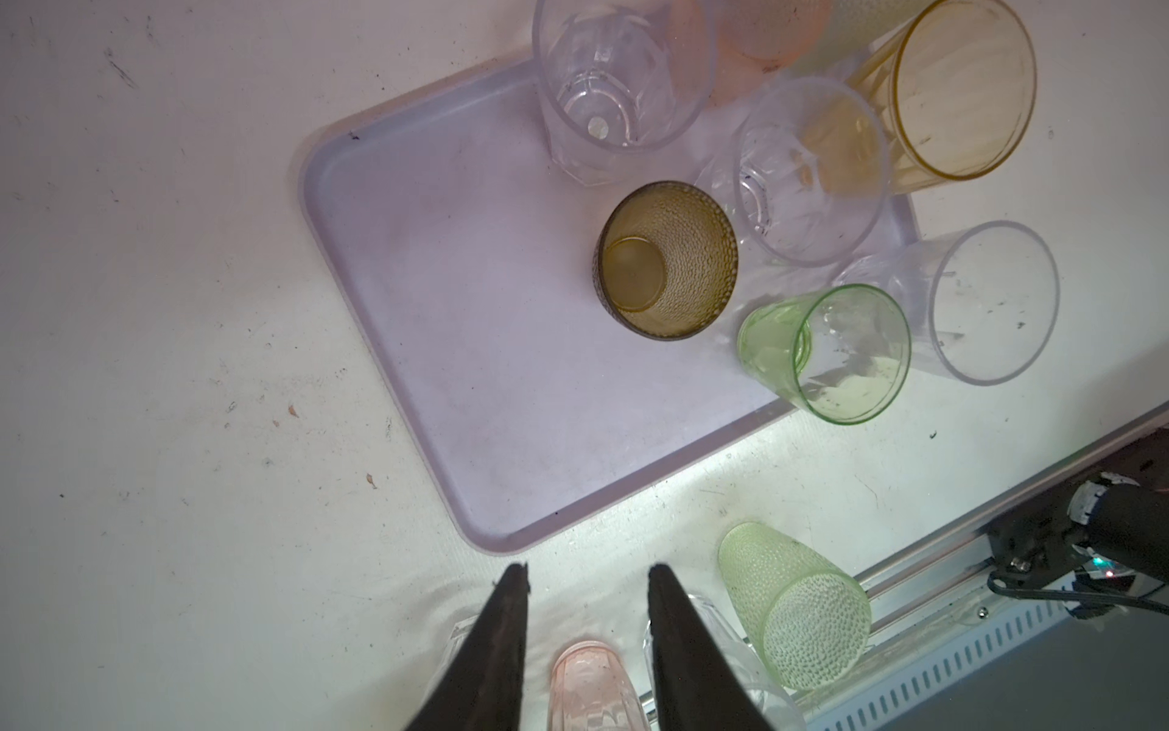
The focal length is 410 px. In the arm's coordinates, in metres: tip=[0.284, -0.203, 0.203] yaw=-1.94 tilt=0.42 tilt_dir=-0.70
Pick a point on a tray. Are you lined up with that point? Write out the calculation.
Tray: pixel (554, 412)
Spot straight below the gripper: (541, 420)
Gap right in the picture: about 0.009 m
Gap up in the picture: about 0.005 m
Picture right, in the arm's axes = (cos(yaw), sin(yaw)) = (cos(-1.94), sin(-1.94)) = (-0.361, -0.933)
Picture up, in the arm's axes = (-sin(yaw), cos(yaw)) = (0.933, -0.361)
Move = gap right * picture right + gap up * picture up = 0.009 * (-0.361, -0.933) + 0.005 * (0.933, -0.361) = (0.001, -0.010) m
Goal = tip + move = (0.284, -0.203) + (0.001, -0.010) = (0.285, -0.213) m
Length of the move = sqrt(0.001^2 + (-0.010)^2) = 0.010 m
Lined up (within 0.02 m)? 0.010 < 0.02, so yes
